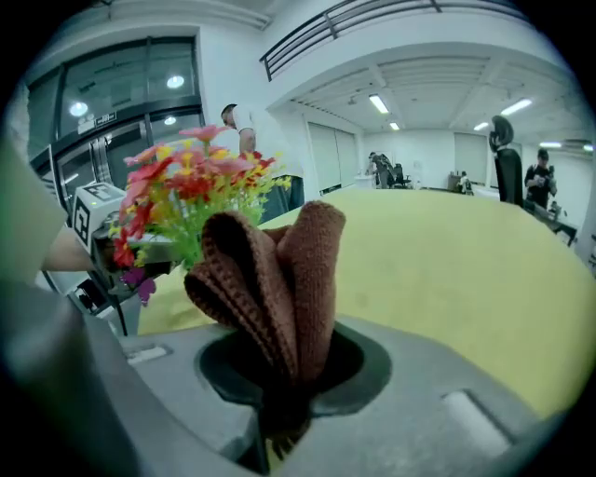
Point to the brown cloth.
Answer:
(275, 280)

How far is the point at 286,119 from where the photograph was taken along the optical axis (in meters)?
2.48
